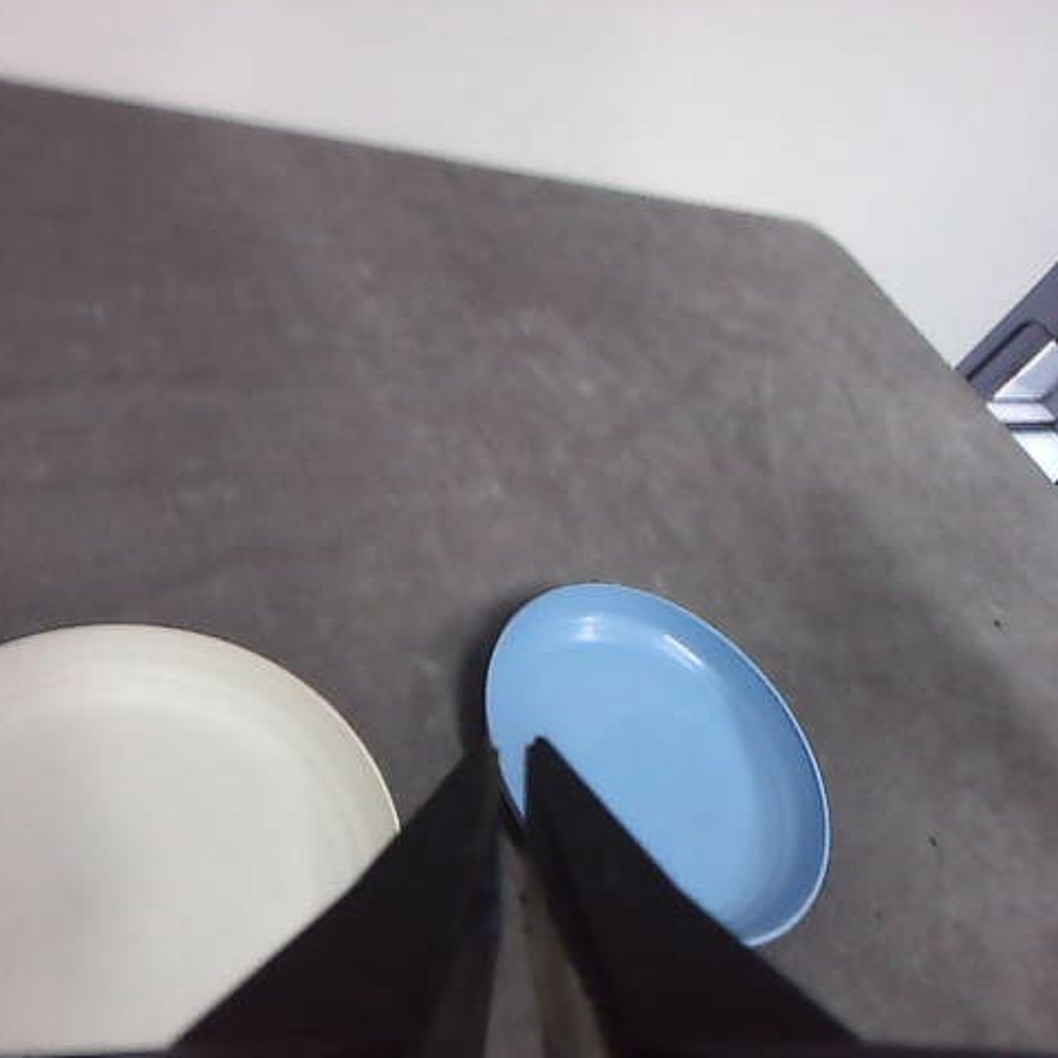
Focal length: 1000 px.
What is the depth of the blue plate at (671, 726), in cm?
52.2
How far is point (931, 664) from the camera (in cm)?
70.8
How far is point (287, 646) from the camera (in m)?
0.471
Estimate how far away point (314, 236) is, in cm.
69.8
